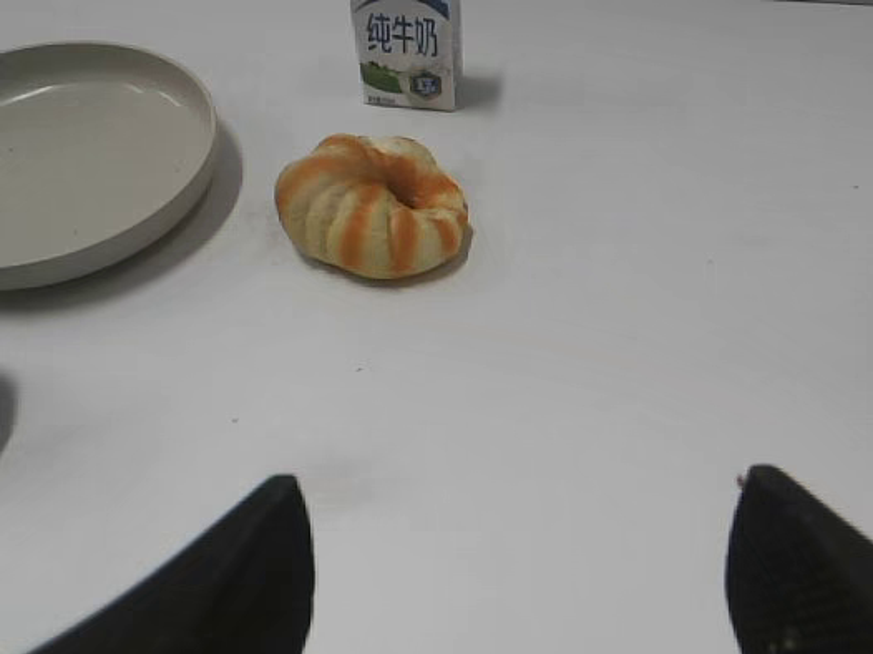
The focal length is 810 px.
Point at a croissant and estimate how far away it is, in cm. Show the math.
Location: (367, 206)
Edges: (277, 201), (467, 212)
Size in the image = √((467 − 277)² + (212 − 201)²) = 190 px
Physical size ≈ 9.7 cm
Depth = focal length × physical size / size in the image = 810 × 9.7 / 190 = 41.4 cm
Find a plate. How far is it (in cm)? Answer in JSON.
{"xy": [108, 125], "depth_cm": 50.4}
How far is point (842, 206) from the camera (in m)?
0.47
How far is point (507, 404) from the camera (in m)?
0.37
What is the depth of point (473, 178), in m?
0.48
